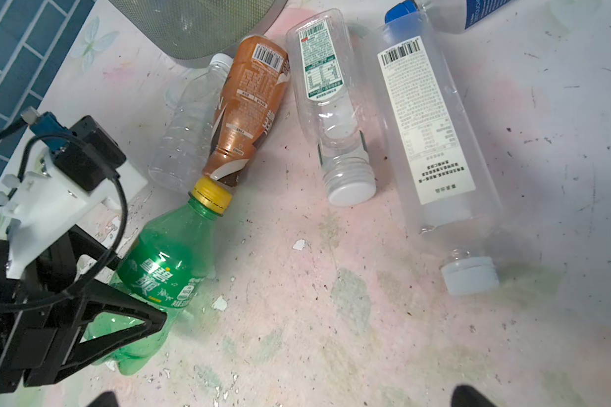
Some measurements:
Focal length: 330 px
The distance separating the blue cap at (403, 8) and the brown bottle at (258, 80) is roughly 13.9 cm.
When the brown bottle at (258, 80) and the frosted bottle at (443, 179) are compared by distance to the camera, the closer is the frosted bottle.
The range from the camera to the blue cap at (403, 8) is 29.1 cm.
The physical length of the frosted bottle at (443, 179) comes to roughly 20.2 cm.
